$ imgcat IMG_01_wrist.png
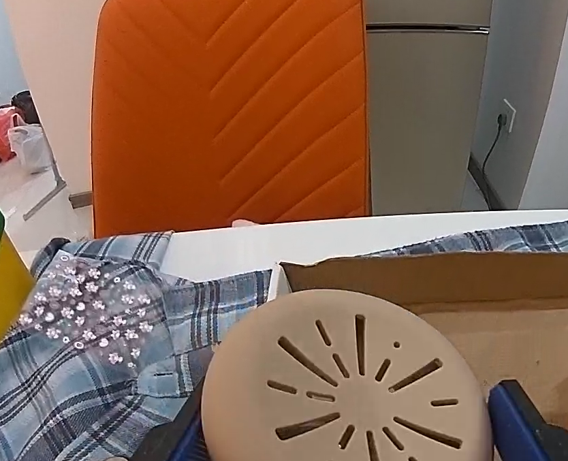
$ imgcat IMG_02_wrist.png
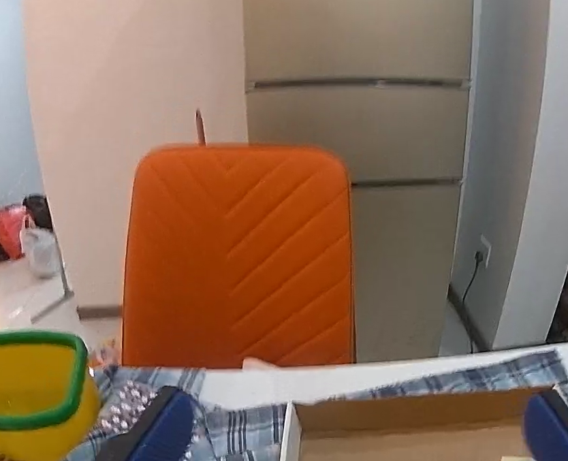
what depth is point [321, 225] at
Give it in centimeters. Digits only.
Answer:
54.4
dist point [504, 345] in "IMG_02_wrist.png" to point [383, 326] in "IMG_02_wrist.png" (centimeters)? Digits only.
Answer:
52.9
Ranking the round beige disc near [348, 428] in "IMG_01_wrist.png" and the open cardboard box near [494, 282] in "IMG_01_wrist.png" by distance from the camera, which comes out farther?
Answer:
open cardboard box
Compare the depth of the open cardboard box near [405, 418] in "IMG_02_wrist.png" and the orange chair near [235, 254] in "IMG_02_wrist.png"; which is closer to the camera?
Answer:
open cardboard box
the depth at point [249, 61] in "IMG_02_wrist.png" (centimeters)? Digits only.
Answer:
86.4
